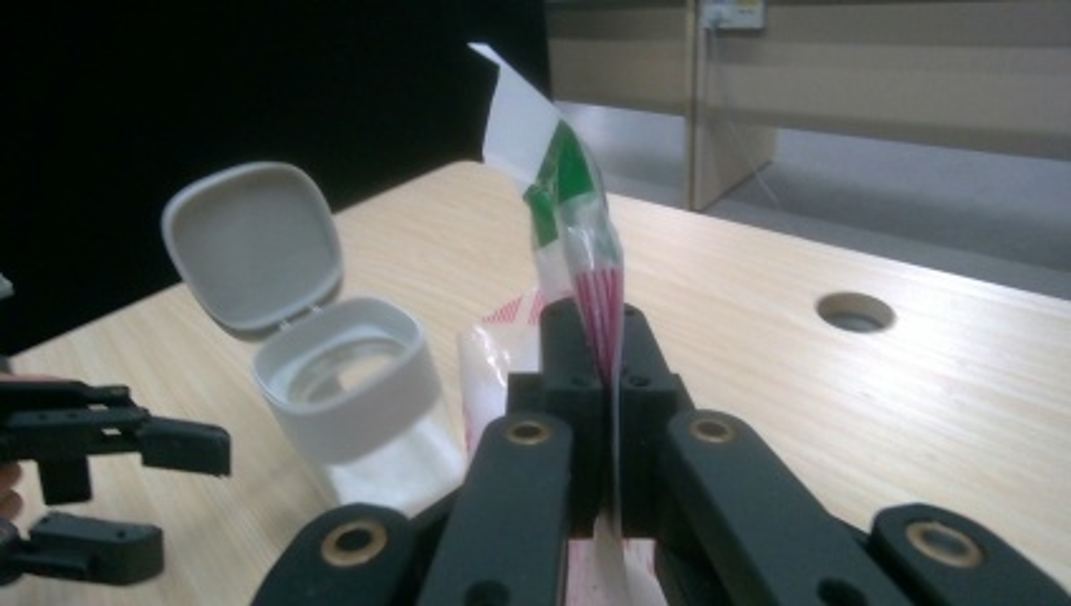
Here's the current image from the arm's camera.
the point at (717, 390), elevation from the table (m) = 0.000
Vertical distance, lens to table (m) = 0.253
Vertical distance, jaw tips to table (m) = 0.184
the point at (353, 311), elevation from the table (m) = 0.100
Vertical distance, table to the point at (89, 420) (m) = 0.104
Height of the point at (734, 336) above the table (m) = 0.000
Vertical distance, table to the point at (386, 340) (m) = 0.086
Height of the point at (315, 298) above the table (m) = 0.108
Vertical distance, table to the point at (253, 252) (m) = 0.143
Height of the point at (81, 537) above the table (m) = 0.100
